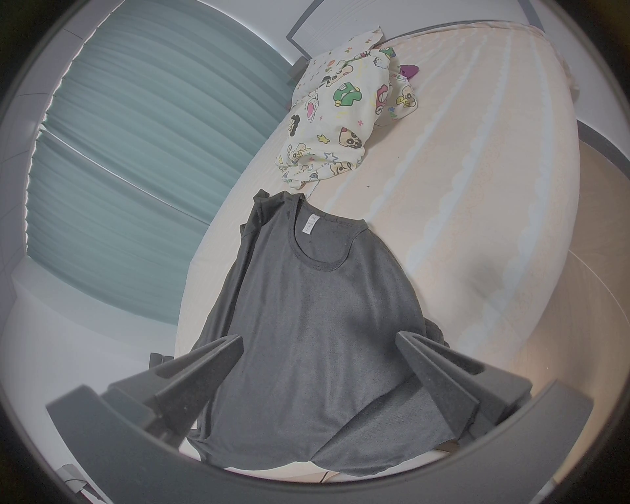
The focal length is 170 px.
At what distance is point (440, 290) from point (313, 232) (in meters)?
0.177

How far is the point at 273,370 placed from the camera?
18.7 cm

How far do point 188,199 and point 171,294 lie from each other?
1284 mm

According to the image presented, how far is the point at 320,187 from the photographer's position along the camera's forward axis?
0.949 ft

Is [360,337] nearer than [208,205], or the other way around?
[360,337]

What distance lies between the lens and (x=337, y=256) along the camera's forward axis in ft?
0.643

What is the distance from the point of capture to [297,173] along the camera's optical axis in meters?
0.340

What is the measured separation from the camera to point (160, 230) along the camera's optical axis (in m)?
1.316

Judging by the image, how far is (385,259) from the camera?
148mm

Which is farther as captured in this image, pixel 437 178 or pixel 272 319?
pixel 272 319

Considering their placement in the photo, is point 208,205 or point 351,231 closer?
point 351,231

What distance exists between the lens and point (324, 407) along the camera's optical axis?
0.126 meters

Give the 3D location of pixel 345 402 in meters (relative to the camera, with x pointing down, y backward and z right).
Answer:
(0.130, -0.116, 0.027)

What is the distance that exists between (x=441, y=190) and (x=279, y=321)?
0.244m

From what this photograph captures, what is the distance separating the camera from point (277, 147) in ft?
2.247

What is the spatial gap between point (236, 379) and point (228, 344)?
0.237 m

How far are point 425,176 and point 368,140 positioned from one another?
0.484ft

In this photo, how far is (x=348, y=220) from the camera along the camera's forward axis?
20.8 cm

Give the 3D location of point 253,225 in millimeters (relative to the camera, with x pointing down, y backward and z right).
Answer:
(-60, -372, -138)

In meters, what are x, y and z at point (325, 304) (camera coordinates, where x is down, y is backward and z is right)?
(0.057, -0.179, 0.011)

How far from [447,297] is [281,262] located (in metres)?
0.223

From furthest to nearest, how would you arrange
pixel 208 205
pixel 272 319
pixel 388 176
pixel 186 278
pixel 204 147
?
1. pixel 186 278
2. pixel 208 205
3. pixel 204 147
4. pixel 272 319
5. pixel 388 176

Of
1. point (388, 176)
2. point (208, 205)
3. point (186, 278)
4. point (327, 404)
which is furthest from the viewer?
point (186, 278)
